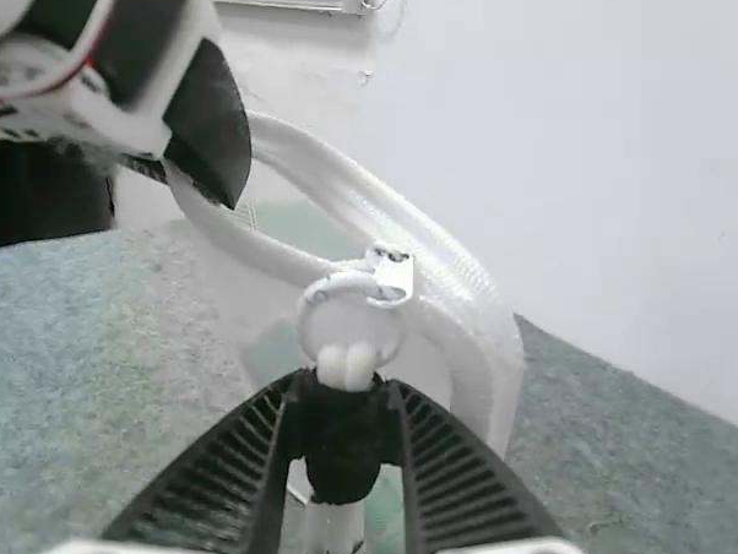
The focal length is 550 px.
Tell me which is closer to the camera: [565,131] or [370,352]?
[370,352]

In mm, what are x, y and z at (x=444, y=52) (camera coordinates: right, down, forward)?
(71, -212, 521)

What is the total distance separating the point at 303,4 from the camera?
0.635m

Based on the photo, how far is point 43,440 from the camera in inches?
12.39

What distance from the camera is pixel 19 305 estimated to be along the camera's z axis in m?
0.427

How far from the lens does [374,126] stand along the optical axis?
609 millimetres

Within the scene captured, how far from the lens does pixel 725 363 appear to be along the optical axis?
39.6 centimetres

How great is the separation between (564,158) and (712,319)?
16.4cm

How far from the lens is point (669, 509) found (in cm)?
33.2

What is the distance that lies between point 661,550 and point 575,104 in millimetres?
318

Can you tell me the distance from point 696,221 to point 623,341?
11.6cm

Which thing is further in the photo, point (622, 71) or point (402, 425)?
point (622, 71)

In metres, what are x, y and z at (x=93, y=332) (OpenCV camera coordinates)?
(-0.199, 0.040, 0.405)

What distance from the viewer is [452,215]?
553mm

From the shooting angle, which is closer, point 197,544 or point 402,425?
point 197,544

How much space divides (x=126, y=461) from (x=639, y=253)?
379mm

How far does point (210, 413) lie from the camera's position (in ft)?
1.134
